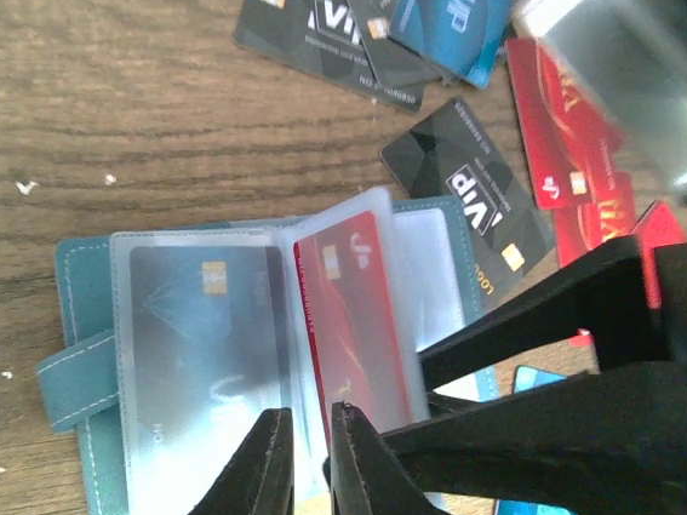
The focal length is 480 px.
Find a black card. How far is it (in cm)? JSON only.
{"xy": [446, 155], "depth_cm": 21.3}
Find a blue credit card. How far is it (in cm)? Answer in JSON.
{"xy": [452, 12], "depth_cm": 22.0}
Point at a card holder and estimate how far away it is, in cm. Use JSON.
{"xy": [82, 275], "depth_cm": 15.5}
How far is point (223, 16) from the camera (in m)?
0.189
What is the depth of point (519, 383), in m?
0.210
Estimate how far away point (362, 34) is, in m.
0.206
